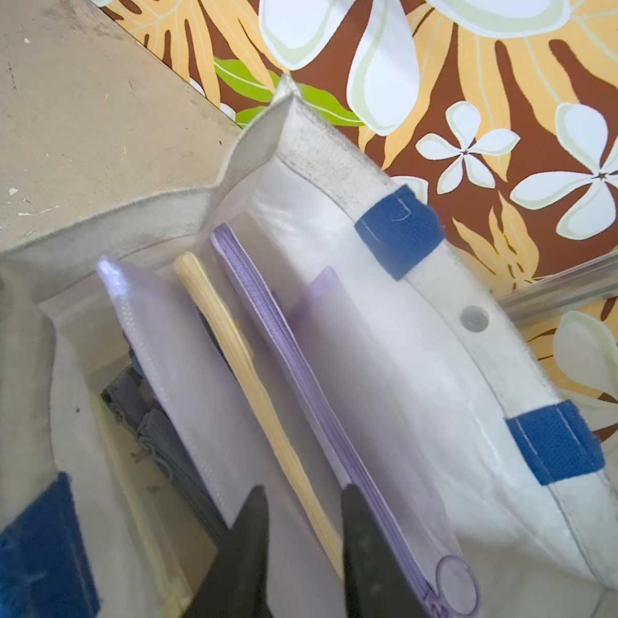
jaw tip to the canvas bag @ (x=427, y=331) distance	0.143 meters
